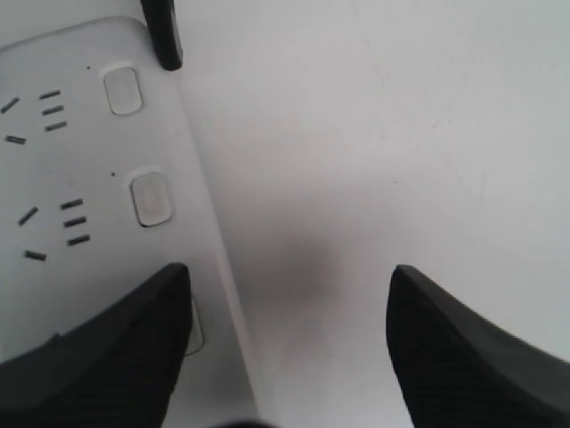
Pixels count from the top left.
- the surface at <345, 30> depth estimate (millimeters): 189
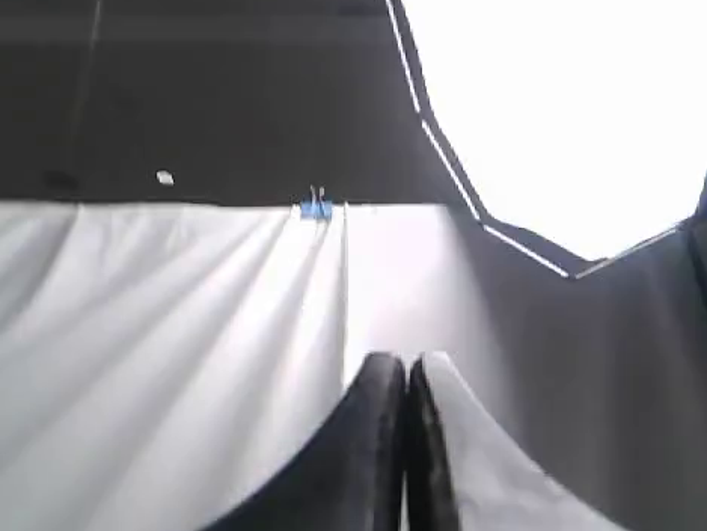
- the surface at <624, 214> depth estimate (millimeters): 764
